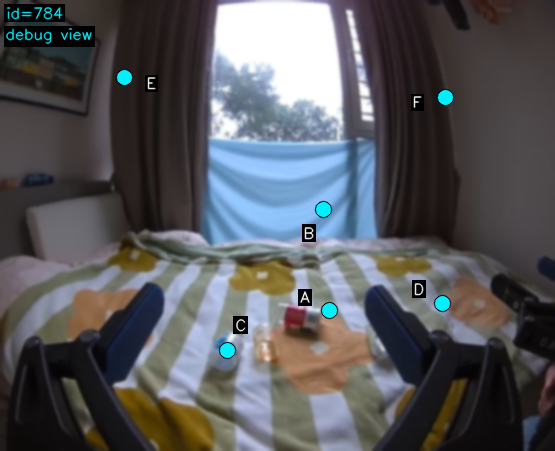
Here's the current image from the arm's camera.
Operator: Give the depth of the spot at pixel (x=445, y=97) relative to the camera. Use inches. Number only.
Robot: 47.3
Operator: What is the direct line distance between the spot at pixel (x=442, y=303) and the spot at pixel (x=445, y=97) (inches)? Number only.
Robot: 57.1
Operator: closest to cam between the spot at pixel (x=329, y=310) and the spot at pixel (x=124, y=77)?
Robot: spot at pixel (x=329, y=310)
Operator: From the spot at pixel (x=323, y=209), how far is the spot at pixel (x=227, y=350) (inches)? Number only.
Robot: 41.8
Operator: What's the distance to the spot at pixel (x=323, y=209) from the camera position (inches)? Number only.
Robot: 53.5
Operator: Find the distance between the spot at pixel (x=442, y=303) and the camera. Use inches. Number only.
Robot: 23.6
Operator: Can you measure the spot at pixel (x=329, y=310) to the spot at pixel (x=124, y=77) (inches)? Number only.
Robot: 59.8
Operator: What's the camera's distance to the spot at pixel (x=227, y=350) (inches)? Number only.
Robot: 16.4
